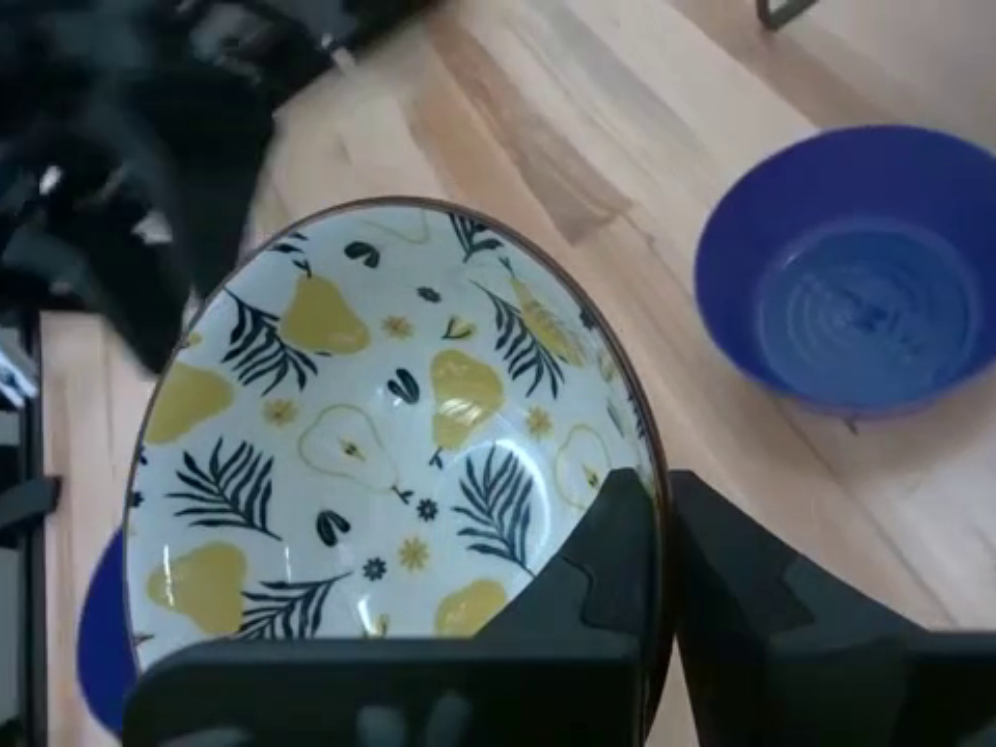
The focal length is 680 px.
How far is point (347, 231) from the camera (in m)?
0.14
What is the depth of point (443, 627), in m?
0.14
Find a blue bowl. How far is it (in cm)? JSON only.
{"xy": [870, 272], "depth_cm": 27.7}
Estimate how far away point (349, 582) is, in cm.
14.9
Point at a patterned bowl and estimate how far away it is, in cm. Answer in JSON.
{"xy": [395, 422], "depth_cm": 15.2}
